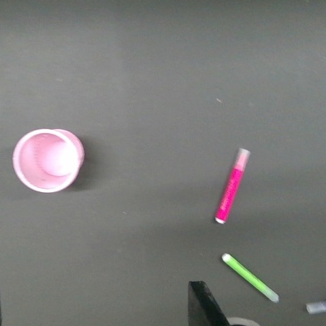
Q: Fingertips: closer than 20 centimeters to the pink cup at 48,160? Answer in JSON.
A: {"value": false}
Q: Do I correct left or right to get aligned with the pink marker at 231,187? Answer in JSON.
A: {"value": "right"}
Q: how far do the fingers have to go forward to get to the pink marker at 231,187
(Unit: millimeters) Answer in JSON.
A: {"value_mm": 390}
